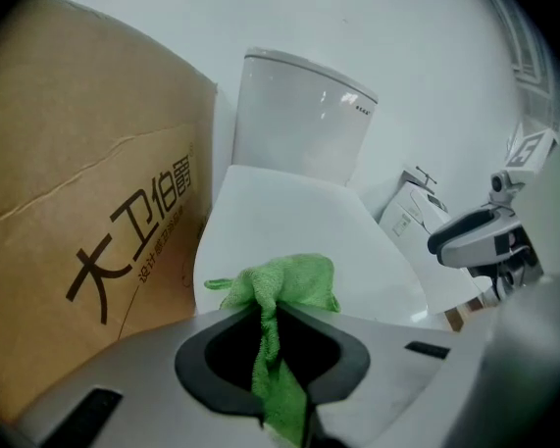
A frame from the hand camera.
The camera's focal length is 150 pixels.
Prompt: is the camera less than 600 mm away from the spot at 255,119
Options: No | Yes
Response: Yes

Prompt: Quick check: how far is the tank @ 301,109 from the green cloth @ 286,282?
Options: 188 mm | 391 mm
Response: 391 mm

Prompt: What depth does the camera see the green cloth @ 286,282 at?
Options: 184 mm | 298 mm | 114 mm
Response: 114 mm

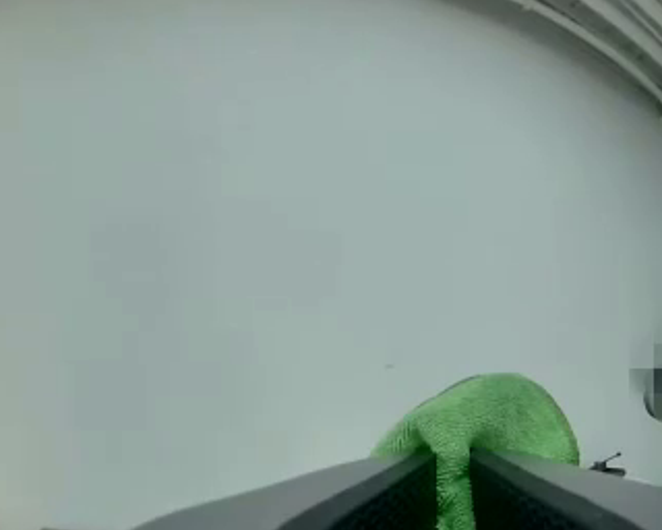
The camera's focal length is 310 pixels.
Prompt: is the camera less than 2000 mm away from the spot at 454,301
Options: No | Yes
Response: Yes

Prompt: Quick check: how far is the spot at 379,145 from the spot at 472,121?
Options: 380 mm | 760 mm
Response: 380 mm

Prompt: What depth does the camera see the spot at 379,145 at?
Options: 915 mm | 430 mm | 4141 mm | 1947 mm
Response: 915 mm

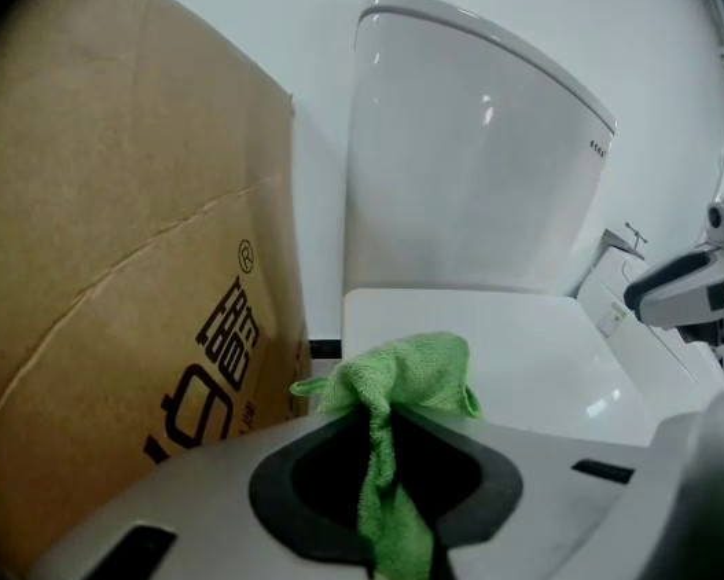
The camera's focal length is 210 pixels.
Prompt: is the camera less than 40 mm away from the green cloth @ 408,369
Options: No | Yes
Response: No

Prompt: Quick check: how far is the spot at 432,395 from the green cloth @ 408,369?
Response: 24 mm

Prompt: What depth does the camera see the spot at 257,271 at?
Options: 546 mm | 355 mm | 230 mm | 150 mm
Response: 230 mm

